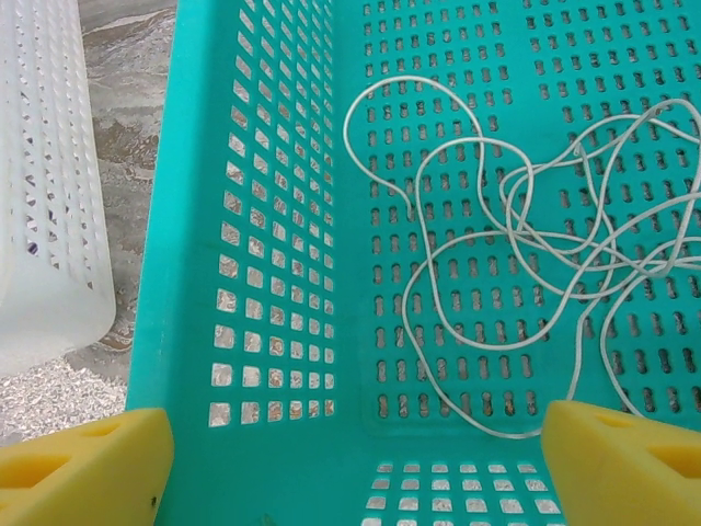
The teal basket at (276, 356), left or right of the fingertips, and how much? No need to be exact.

My estimate is 1 in to the left.

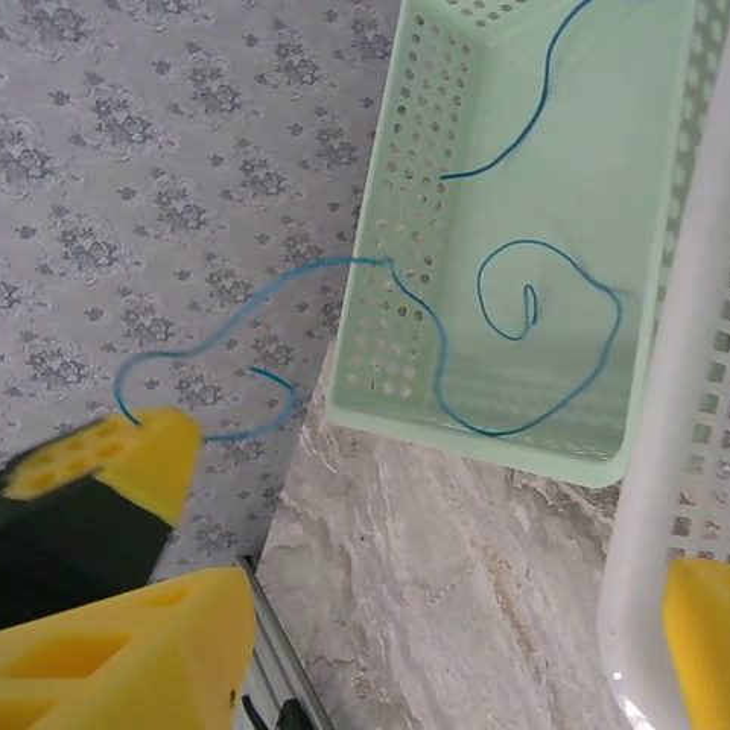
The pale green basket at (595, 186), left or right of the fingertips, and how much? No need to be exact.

My estimate is 4 in to the right.

